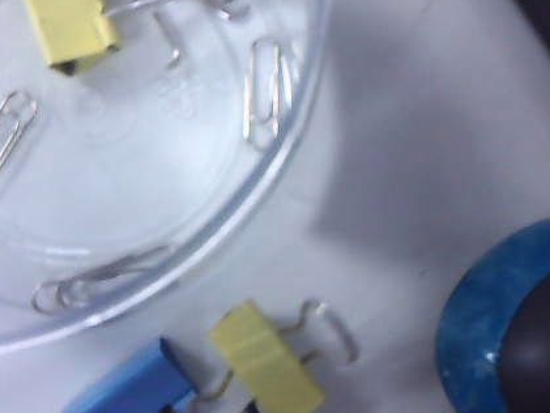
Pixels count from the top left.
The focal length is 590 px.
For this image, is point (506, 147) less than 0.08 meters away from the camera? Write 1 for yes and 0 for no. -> 0
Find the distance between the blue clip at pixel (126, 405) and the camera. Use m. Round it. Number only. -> 0.12
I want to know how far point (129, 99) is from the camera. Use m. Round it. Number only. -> 0.14
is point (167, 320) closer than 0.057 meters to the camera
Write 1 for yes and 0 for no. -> 0
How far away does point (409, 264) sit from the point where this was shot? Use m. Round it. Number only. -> 0.14
